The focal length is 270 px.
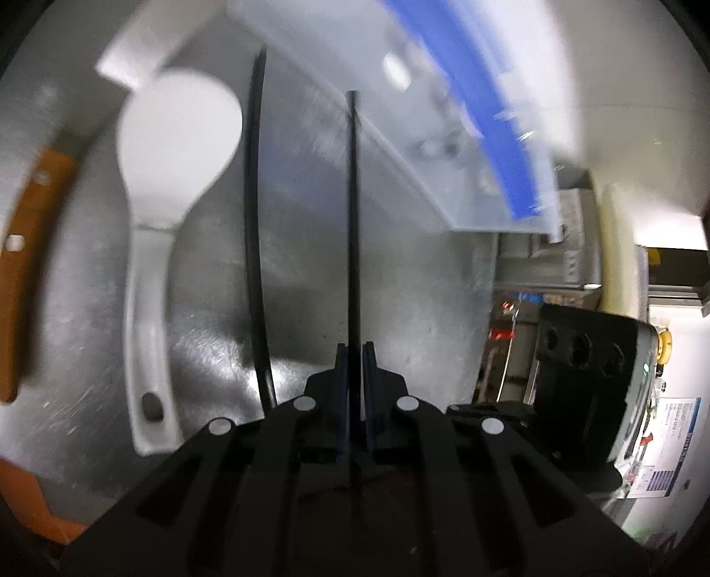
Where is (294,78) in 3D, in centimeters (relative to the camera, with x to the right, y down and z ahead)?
(-4.1, -15.5, 15.2)

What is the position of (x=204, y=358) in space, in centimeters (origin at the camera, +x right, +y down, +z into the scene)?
(-7.6, 3.4, 12.4)

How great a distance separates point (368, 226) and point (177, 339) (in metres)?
0.161

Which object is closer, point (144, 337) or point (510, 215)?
point (144, 337)

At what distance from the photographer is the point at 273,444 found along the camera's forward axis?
61 millimetres

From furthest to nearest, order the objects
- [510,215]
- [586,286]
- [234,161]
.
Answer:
[586,286], [510,215], [234,161]

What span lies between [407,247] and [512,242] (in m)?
0.438

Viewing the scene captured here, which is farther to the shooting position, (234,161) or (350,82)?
(350,82)

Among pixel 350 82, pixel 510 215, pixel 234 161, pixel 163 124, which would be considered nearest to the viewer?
pixel 163 124

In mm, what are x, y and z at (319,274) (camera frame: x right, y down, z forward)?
(-21, -11, 179)

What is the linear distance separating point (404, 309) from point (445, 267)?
0.102 metres

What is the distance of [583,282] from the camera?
400 mm

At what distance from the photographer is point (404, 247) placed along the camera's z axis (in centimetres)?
25.5

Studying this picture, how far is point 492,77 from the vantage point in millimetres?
107

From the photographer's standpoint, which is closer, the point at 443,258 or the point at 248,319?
the point at 248,319

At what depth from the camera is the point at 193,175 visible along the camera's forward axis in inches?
4.35

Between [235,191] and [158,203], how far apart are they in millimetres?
45

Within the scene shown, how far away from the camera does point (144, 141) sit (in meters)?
0.088

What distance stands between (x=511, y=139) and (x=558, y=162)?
47.8cm

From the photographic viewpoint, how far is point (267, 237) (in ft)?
0.492

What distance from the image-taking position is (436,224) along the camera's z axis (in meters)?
0.304

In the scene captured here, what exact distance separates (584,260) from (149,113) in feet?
2.158

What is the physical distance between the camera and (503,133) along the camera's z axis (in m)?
0.143
